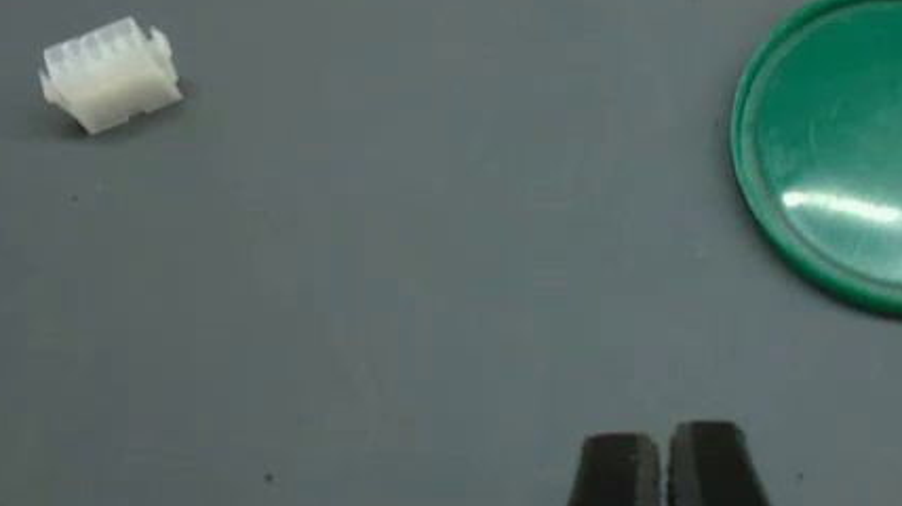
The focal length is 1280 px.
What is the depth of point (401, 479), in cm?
28.6
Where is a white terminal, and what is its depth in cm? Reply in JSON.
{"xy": [106, 76], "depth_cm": 31.5}
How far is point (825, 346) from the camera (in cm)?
28.8
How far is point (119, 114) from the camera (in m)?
0.328
